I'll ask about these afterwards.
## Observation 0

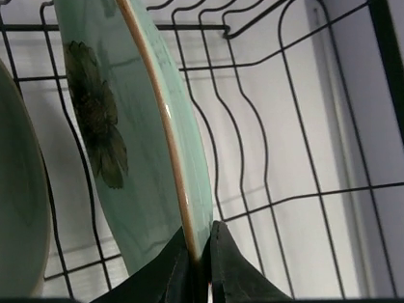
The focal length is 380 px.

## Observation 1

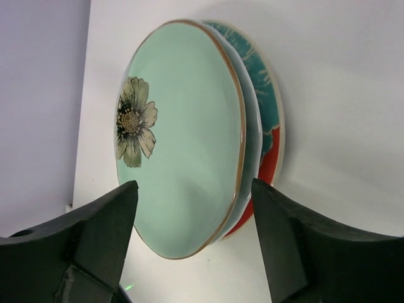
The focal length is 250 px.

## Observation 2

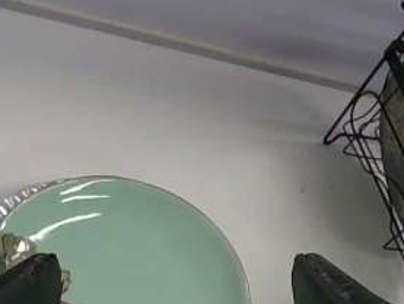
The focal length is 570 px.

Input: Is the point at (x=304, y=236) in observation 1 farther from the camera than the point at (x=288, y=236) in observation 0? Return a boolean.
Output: false
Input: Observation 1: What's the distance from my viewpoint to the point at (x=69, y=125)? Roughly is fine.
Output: 565 mm
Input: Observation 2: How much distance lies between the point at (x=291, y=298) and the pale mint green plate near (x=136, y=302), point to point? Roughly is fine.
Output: 184 mm
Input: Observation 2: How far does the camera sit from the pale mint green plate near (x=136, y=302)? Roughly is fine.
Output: 412 mm
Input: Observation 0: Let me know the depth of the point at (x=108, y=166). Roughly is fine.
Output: 194 mm
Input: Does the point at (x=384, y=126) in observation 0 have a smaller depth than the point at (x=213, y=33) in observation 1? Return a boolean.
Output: false
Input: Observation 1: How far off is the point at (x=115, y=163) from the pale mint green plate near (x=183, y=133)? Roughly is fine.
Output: 252 mm
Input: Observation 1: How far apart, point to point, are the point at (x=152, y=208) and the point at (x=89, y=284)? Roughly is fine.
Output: 150 mm
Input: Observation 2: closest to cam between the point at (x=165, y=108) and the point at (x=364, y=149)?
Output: the point at (x=165, y=108)
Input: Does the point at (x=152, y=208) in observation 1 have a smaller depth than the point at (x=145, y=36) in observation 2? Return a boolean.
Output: true
